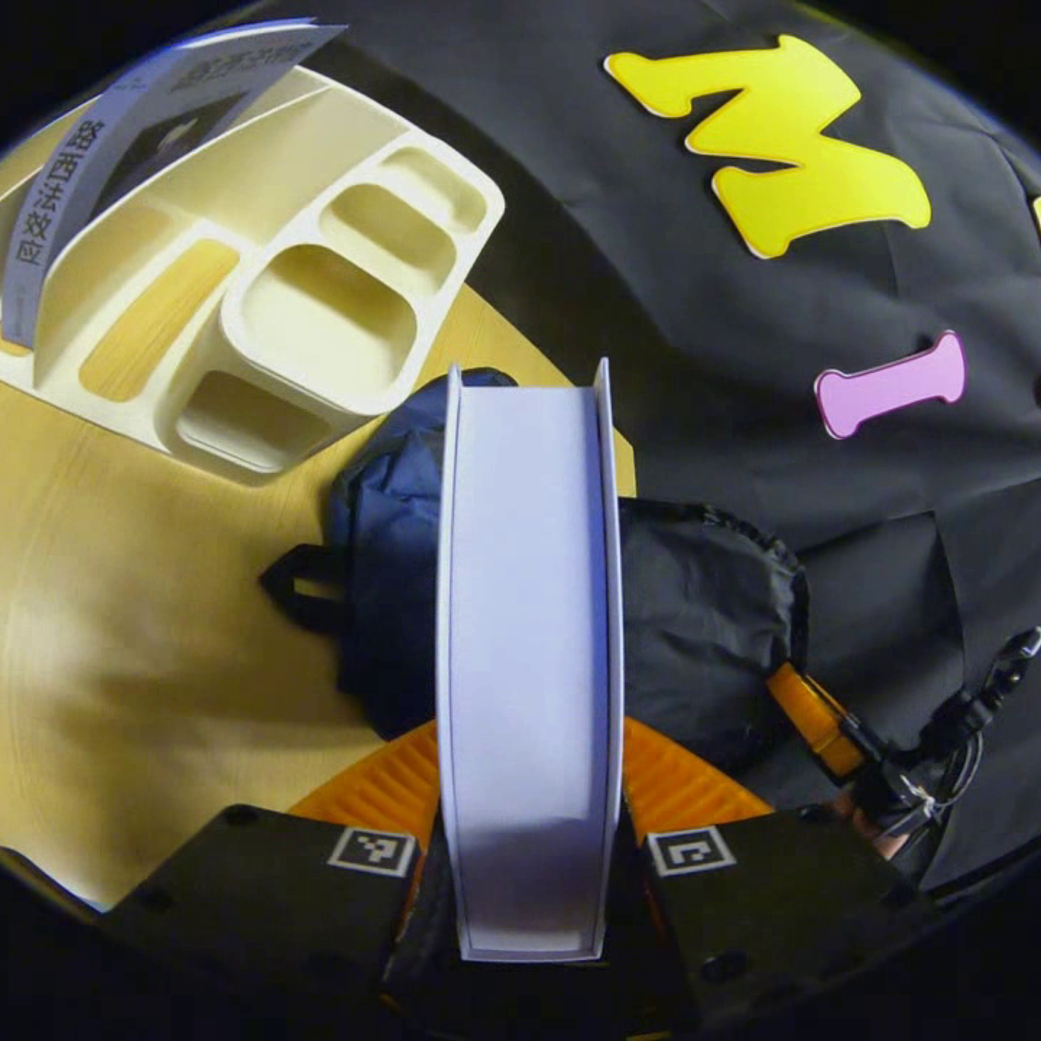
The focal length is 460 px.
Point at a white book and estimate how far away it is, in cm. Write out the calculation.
Pixel: (531, 594)
Edges: (438, 661), (622, 661)
Size in the image = 622 - 438 = 184 px
Actual size: about 4.0 cm
Distance from the camera = focal length * actual size / size in the image = 460 * 4.0 / 184 = 10.0 cm
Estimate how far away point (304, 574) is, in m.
0.276
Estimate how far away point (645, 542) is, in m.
0.328
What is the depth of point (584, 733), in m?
0.092
